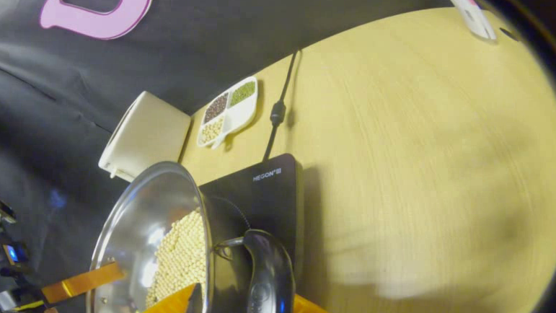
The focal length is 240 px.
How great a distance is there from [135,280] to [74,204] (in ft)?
2.536

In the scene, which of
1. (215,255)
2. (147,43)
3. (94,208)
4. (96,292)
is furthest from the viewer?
(94,208)

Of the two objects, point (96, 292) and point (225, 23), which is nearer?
point (96, 292)

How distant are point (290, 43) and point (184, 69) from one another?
22.8 cm

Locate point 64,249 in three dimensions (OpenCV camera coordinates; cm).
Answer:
(-90.3, 42.2, 59.6)

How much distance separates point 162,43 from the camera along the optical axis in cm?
36.4

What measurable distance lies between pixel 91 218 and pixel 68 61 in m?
0.671

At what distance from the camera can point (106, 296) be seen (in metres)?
0.180

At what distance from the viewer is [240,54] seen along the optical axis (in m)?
0.427

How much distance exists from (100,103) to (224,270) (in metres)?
0.631

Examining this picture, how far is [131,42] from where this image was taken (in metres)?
0.340

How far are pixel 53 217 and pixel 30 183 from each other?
0.629ft

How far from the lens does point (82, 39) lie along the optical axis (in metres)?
0.290

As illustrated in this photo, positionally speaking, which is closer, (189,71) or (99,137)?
(189,71)

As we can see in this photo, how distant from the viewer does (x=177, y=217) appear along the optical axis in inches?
9.17

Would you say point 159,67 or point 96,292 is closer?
point 96,292

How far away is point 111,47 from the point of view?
336mm

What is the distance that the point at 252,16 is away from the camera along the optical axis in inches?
14.14

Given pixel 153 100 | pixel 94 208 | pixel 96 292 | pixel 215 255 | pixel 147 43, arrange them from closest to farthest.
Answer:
pixel 215 255 → pixel 96 292 → pixel 147 43 → pixel 153 100 → pixel 94 208

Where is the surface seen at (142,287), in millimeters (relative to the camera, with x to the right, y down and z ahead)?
(-155, 174, 197)

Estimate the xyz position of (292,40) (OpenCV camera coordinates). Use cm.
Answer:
(4.2, -26.8, 41.9)

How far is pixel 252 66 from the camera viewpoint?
1.516 ft

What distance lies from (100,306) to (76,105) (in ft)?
1.991
